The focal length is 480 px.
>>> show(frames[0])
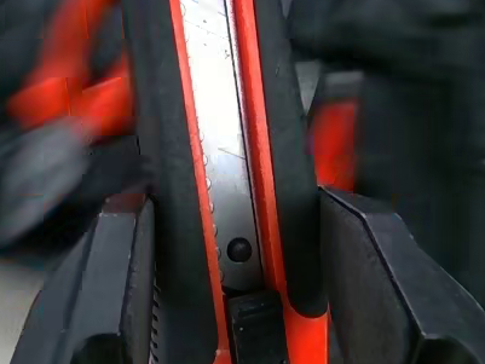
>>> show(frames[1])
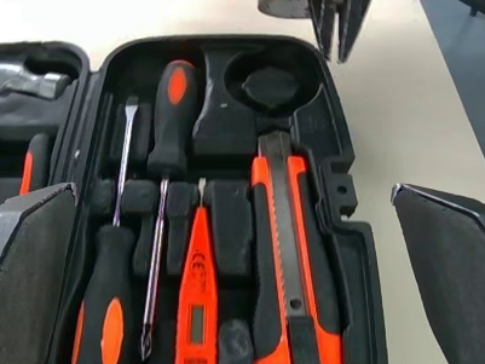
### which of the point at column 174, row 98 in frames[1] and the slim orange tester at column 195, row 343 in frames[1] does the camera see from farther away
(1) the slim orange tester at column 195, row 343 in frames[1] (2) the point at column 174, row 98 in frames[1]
2

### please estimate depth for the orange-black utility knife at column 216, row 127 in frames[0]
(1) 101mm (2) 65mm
1

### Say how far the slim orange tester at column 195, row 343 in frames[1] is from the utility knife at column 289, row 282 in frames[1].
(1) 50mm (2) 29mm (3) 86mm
1

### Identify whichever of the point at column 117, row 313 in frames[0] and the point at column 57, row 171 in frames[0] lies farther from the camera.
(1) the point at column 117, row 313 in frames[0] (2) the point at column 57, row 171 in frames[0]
2

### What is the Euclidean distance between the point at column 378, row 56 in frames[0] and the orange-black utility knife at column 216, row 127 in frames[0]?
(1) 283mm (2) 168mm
2

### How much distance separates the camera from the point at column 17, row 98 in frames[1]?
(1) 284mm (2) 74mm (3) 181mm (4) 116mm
1

